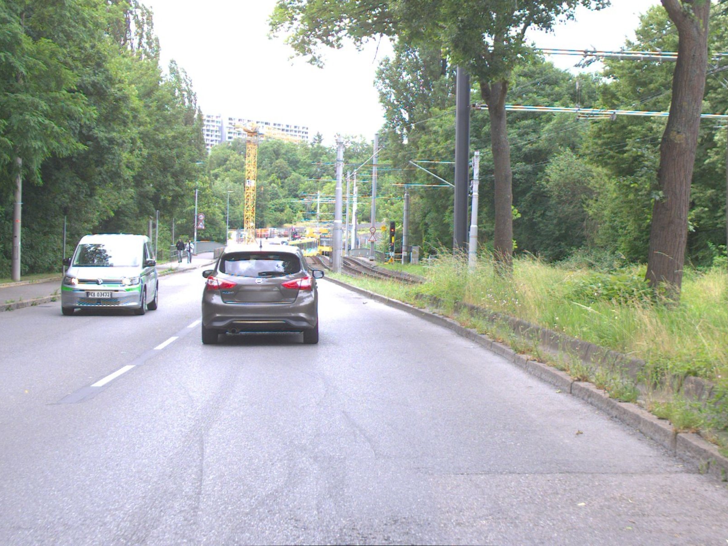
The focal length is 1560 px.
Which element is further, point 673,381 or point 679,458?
point 673,381

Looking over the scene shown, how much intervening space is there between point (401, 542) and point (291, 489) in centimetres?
167

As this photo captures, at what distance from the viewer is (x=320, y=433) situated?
1267 cm

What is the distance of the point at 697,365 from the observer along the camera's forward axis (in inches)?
542

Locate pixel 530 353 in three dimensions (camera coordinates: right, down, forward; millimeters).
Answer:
(2139, 1030, 20005)

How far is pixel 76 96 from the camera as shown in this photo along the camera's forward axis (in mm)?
44392

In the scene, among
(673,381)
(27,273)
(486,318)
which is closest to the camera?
(673,381)

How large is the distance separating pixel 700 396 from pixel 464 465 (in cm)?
296

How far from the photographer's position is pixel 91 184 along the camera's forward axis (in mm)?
53805

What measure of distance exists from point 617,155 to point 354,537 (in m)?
62.4

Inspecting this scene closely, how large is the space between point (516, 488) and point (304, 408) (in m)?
4.94

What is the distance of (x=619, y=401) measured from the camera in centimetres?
1398

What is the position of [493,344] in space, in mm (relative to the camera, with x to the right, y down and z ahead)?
(1971, 1075, 23635)

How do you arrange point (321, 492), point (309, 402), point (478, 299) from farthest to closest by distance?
point (478, 299), point (309, 402), point (321, 492)

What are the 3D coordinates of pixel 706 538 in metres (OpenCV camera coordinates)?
(1.81, 1.39, 8.23)

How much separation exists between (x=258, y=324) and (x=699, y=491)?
13.2m

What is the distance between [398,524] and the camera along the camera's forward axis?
866cm

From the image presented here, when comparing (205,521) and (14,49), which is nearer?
(205,521)

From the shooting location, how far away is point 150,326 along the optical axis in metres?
28.8

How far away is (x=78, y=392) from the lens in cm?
1584

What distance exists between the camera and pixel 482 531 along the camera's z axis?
8.47m

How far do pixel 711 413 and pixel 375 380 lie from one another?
7083 millimetres

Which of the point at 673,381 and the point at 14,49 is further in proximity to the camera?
the point at 14,49
